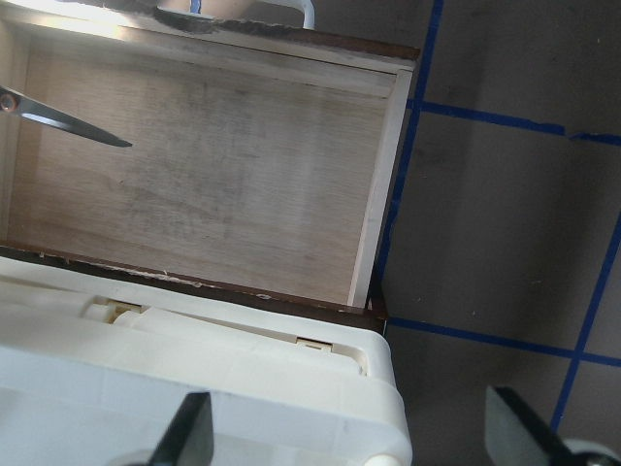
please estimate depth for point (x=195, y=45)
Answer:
32.6 cm.
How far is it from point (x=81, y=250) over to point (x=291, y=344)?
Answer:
23.1 cm.
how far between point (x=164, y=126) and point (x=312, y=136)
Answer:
12.2 cm.
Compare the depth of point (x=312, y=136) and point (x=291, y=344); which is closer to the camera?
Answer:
Point (x=291, y=344).
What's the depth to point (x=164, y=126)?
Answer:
36.9 cm.
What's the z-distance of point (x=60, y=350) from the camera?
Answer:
20.5 cm.
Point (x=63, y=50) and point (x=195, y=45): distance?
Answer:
12.5 cm.
